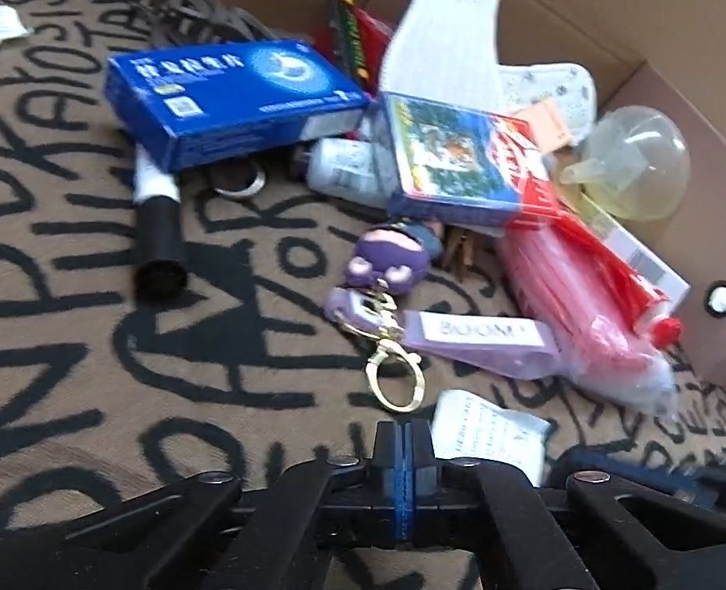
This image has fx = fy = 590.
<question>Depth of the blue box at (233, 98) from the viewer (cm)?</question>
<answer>approximately 21.8 cm</answer>
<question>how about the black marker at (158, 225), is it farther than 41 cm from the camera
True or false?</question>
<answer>false</answer>
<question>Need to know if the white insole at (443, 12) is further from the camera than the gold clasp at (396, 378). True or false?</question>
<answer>true</answer>
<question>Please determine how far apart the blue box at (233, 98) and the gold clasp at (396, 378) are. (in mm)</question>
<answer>approximately 125 mm</answer>
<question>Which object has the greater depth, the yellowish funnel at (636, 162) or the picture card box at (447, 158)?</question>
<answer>the yellowish funnel</answer>
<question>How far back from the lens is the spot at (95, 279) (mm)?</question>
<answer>approximately 174 mm</answer>
